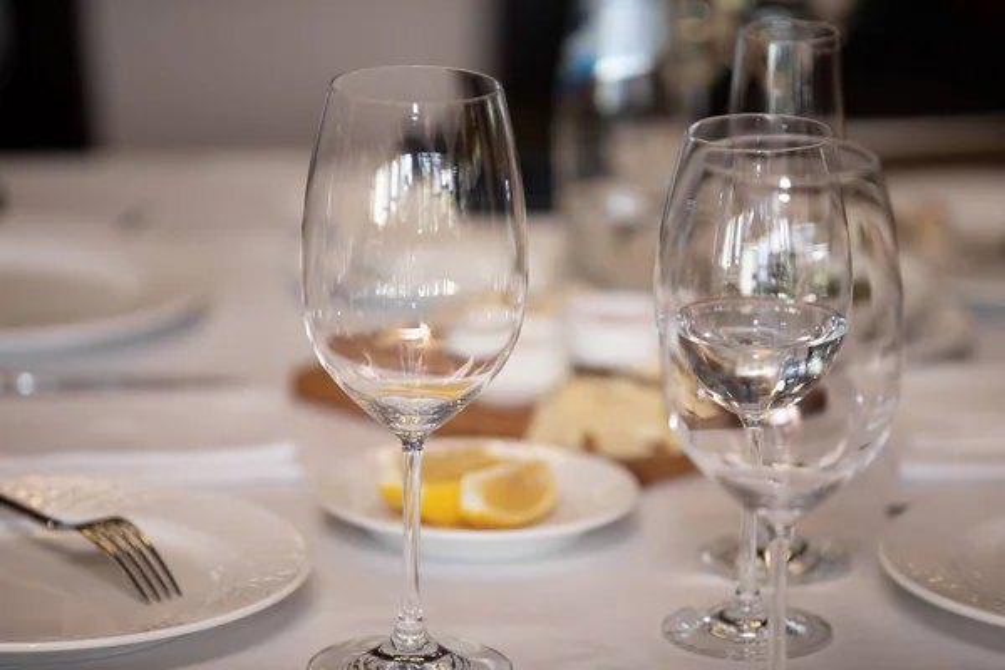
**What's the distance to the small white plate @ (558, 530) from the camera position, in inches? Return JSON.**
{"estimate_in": 45.8}

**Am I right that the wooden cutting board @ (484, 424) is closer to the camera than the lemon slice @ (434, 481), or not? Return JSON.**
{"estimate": false}

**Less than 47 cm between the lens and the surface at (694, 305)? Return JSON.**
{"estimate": false}

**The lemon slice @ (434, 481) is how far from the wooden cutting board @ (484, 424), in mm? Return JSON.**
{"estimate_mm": 202}

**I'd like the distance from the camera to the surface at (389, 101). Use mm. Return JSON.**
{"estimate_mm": 1002}

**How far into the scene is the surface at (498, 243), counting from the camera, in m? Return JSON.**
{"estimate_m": 1.019}

